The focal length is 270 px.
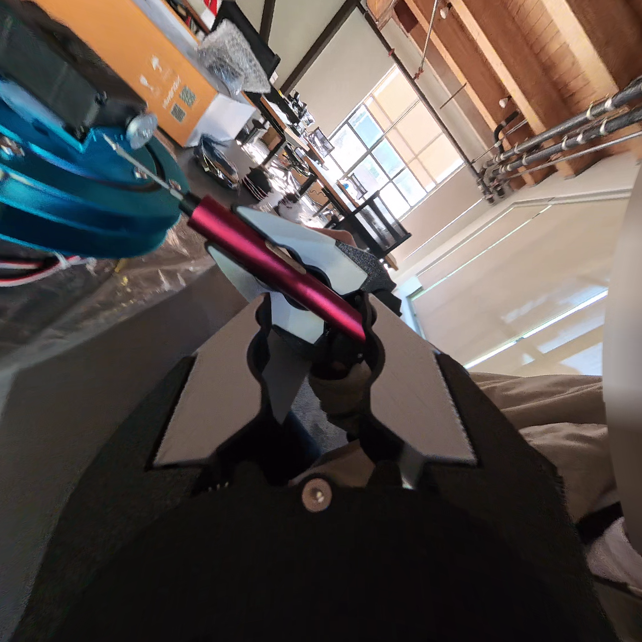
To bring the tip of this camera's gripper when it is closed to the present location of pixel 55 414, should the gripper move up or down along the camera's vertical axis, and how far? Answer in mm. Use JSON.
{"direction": "down", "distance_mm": 55}

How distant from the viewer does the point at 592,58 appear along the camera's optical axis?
2.47m

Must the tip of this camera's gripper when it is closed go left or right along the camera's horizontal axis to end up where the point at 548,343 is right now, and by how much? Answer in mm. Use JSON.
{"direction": "right", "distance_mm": 1632}

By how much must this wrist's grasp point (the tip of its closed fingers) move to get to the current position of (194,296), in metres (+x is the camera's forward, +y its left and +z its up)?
(0.073, 0.106, 0.006)

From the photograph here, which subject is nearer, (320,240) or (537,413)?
(320,240)

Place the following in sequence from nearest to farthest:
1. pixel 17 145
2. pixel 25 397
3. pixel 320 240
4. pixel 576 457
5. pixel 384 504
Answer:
pixel 384 504 → pixel 17 145 → pixel 25 397 → pixel 320 240 → pixel 576 457

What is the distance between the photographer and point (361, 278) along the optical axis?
7.89 inches

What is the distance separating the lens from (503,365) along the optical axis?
81.57 inches

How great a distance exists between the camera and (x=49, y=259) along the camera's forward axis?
146 millimetres

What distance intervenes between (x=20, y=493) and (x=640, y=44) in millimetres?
4387

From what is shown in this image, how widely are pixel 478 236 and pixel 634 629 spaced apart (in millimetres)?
5486

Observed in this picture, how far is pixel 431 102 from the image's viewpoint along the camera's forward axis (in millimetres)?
4965

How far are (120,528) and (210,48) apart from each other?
2.310ft

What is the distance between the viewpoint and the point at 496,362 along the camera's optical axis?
7.060 feet

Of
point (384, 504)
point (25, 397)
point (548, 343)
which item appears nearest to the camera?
point (384, 504)

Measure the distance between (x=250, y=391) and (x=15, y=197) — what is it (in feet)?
0.35

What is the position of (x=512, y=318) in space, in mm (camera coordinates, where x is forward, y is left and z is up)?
(2414, -1719, 22)

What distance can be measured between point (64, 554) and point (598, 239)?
3503mm

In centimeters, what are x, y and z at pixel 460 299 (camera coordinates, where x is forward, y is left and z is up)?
(340.5, -176.5, 26.8)

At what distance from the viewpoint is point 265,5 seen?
4997 mm

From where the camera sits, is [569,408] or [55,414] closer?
[55,414]

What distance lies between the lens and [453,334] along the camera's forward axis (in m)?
2.92

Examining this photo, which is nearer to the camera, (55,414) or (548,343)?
(55,414)

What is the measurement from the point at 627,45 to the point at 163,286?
13.927 ft

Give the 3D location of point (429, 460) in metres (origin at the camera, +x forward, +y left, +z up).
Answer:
(0.062, -0.025, -0.032)

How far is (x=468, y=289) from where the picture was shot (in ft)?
11.34

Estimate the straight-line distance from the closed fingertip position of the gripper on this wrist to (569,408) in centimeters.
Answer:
28.5
